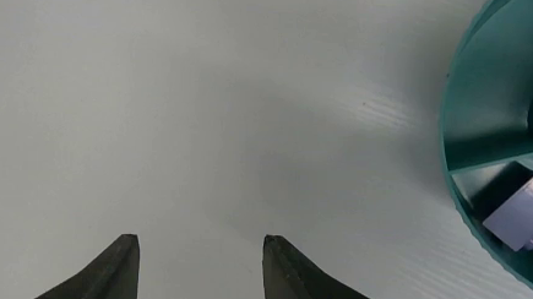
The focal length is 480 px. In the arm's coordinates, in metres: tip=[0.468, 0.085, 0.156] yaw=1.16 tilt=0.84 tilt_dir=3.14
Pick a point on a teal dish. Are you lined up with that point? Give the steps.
Teal dish: pixel (494, 36)
Where the gripper would land, going straight down: (309, 185)
Error right in the image ≈ 0.094 m
Error up in the image ≈ 0.081 m
Image right, in the arm's axes = (cos(yaw), sin(yaw)) = (cos(1.16), sin(1.16)) = (0.399, 0.917)
Image up, in the arm's axes = (-sin(yaw), cos(yaw)) = (-0.917, 0.399)
Move = error right × image right + error up × image up = 0.094 × (0.399, 0.917) + 0.081 × (-0.917, 0.399) = (-0.037, 0.119) m
Target = tip + move = (0.468, 0.085) + (-0.037, 0.119) = (0.431, 0.204) m
Distance to move = √((-0.037)² + 0.119²) = 0.125 m
Lined up (within 0.02 m)? 0.125 ≥ 0.02, so no
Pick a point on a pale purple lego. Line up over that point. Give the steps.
Pale purple lego: pixel (528, 213)
Where the gripper would land, going straight down: (309, 185)
Error right in the image ≈ 0.107 m
Error up in the image ≈ -0.001 m
Image right, in the arm's axes = (cos(yaw), sin(yaw)) = (cos(1.16), sin(1.16)) = (0.399, 0.917)
Image up, in the arm's axes = (-sin(yaw), cos(yaw)) = (-0.917, 0.399)
Move = error right × image right + error up × image up = 0.107 × (0.399, 0.917) + (-0.001) × (-0.917, 0.399) = (0.044, 0.098) m
Target = tip + move = (0.468, 0.085) + (0.044, 0.098) = (0.512, 0.183) m
Distance to move = √(0.044² + 0.098²) = 0.107 m
Lined up to begin with (within 0.02 m)? 0.107 ≥ 0.02, so no
